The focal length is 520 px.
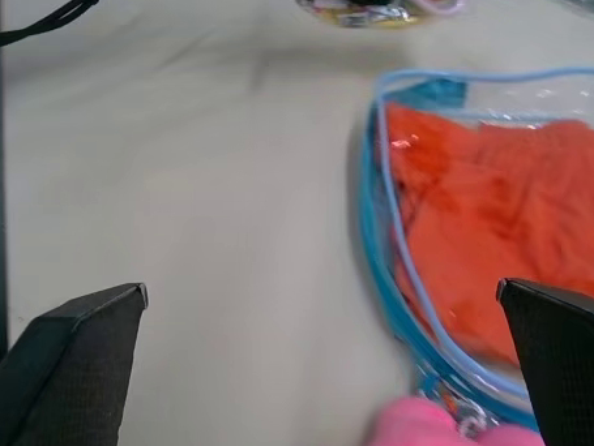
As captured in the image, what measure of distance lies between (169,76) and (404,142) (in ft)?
0.630

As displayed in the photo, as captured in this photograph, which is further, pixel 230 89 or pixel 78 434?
pixel 230 89

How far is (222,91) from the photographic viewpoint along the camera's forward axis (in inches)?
15.38

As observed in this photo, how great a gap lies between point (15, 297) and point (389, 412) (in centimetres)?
18.8

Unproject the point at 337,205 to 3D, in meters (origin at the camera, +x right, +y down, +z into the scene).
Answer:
(0.024, -0.010, 0.307)

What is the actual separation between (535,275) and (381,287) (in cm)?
8.6

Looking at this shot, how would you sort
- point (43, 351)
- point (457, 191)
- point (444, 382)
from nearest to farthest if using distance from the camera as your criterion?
1. point (43, 351)
2. point (444, 382)
3. point (457, 191)

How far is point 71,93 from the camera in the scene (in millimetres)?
378

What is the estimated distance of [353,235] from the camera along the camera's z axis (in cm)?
29.1

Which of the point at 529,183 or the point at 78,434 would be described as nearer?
the point at 78,434

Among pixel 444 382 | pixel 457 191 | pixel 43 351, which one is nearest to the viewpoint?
pixel 43 351

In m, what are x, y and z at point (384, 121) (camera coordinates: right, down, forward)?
(0.055, -0.063, 0.326)

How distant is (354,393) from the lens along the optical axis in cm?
23.2

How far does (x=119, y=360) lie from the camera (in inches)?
3.39

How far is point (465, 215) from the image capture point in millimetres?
291

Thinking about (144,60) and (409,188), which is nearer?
(409,188)

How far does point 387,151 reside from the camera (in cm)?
31.1

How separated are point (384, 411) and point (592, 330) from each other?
0.154 metres

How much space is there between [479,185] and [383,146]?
0.206ft

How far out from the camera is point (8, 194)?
0.302 m

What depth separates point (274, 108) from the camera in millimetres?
376

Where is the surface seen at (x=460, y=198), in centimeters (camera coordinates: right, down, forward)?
(9.5, -1.4, 29.9)

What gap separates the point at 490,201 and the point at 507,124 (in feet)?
0.389
